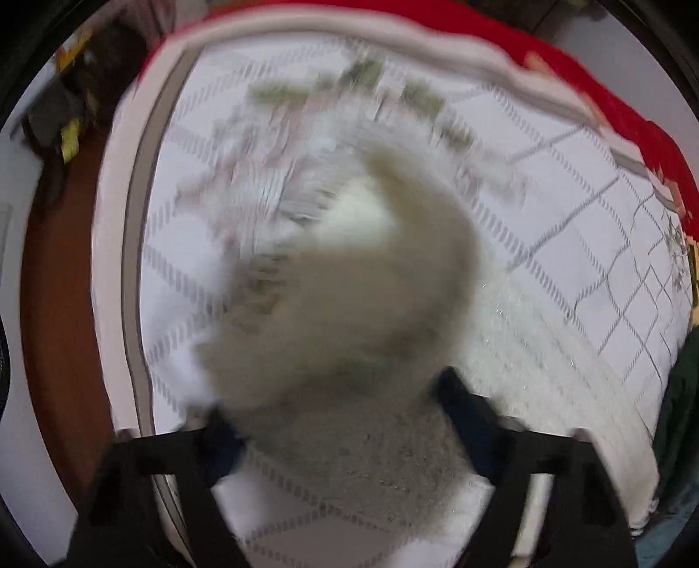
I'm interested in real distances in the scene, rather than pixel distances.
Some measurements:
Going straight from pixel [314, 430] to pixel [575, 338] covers 150 mm.
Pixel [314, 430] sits 83 mm from the camera.
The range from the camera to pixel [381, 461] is 84 mm.
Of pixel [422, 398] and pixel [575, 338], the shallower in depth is pixel [422, 398].
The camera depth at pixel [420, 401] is 90 mm.
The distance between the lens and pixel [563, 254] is 116 mm.
